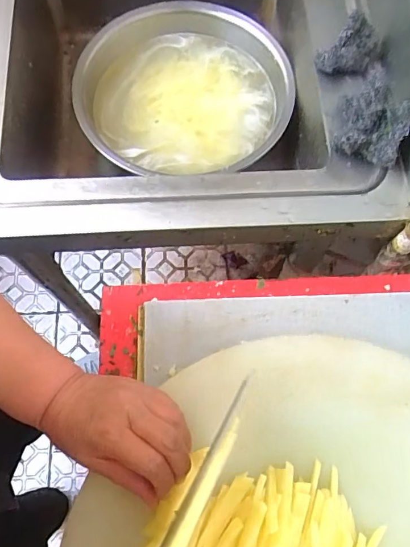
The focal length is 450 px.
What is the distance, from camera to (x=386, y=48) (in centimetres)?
60.5

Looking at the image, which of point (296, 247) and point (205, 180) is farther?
point (296, 247)

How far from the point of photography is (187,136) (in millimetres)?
755

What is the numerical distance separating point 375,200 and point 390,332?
7.24 inches

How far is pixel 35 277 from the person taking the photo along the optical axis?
2.243ft

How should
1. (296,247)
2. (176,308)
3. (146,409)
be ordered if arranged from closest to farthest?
(146,409), (176,308), (296,247)

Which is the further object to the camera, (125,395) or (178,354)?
(178,354)

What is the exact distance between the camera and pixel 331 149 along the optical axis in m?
0.583

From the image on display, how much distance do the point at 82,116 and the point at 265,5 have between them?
0.412 metres

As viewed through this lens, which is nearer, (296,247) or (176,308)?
(176,308)

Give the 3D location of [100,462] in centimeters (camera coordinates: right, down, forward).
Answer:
(-8.2, 14.8, 34.3)

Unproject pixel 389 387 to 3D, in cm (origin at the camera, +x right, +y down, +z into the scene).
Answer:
(16.4, 10.2, 39.6)

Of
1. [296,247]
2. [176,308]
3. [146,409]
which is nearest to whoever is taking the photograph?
[146,409]

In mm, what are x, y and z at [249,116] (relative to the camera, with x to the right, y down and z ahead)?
(75, -265, 771)

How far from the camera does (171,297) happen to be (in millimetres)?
451

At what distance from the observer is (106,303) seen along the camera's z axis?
0.456 meters

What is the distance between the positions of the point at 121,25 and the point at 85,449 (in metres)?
0.738

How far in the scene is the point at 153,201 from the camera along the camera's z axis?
538 mm

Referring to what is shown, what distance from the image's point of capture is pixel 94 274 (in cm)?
132.0

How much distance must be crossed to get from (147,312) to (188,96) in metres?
0.493

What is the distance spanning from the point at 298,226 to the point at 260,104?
0.328 metres

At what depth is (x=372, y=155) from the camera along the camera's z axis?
1.821ft

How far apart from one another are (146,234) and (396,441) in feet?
1.109
